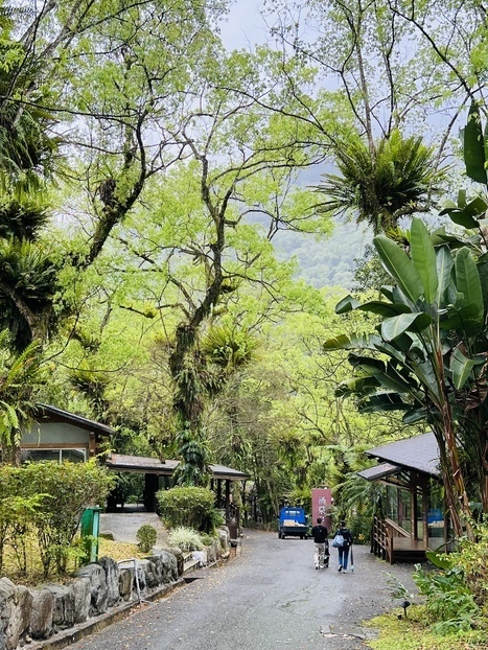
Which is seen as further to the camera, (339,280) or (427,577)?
(339,280)

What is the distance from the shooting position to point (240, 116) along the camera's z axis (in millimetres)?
19046

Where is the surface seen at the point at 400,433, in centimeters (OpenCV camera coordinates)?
(667, 461, 2938)

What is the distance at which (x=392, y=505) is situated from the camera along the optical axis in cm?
2369

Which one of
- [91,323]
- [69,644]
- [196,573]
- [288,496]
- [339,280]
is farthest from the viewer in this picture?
[339,280]

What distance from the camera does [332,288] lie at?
3547cm

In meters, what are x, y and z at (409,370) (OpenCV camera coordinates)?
(2.28, 0.63, 9.58)

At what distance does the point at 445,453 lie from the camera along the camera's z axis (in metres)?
9.06

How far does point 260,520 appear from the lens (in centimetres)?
4263

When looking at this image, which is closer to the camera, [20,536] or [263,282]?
[20,536]

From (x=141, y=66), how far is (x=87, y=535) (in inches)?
330

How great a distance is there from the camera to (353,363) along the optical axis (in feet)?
32.2

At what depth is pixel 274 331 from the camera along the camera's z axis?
3785cm

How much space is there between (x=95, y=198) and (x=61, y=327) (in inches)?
164

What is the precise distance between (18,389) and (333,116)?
9.73m

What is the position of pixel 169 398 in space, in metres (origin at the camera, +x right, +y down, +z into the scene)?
(-3.03, 3.03, 28.57)

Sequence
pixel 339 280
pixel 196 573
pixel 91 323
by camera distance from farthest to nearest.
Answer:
pixel 339 280, pixel 91 323, pixel 196 573

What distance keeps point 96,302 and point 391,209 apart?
33.6 feet

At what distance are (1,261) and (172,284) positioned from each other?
21.7 ft

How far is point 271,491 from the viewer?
41.8 m

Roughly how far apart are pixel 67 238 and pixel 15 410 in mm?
11076

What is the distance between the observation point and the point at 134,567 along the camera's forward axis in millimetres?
12361

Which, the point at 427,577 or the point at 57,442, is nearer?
the point at 427,577
